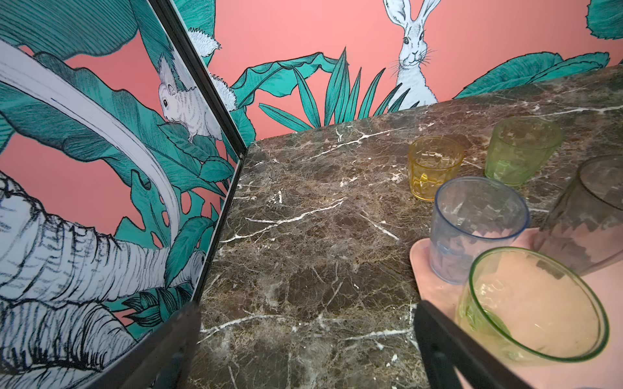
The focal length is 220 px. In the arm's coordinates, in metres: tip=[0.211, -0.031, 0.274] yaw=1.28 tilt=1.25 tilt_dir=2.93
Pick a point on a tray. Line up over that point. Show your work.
Tray: at (442, 290)
Where the gripper would land: (350, 383)
Error right in the picture ~ 0.147 m
Error up in the picture ~ 0.090 m
Picture right, in the arm's axes = (cos(yaw), sin(yaw)) = (cos(1.28), sin(1.28)) = (0.287, 0.958)
Picture up, in the arm's axes = (-sin(yaw), cos(yaw)) = (-0.958, 0.287)
Move = error right * picture right + error up * picture up = 0.147 * (0.287, 0.958) + 0.090 * (-0.958, 0.287) = (-0.044, 0.167) m
Goal = tip + move = (0.211, -0.031) + (-0.044, 0.167) = (0.167, 0.136) m
Distance to move = sqrt((-0.044)**2 + 0.167**2) = 0.173 m
Lined up already (within 0.02 m)? 0.173 >= 0.02, so no
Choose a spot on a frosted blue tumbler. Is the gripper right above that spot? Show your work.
Frosted blue tumbler: at (481, 215)
Where the gripper would land: (350, 383)
Error right in the picture ~ 0.191 m
Error up in the picture ~ 0.134 m
Picture right, in the arm's axes = (cos(yaw), sin(yaw)) = (cos(1.28), sin(1.28)) = (0.287, 0.958)
Picture up, in the arm's axes = (-sin(yaw), cos(yaw)) = (-0.958, 0.287)
Move = error right * picture right + error up * picture up = 0.191 * (0.287, 0.958) + 0.134 * (-0.958, 0.287) = (-0.074, 0.221) m
Goal = tip + move = (0.211, -0.031) + (-0.074, 0.221) = (0.137, 0.190) m
Distance to move = sqrt((-0.074)**2 + 0.221**2) = 0.233 m
Lined up (within 0.02 m)? 0.233 >= 0.02, so no
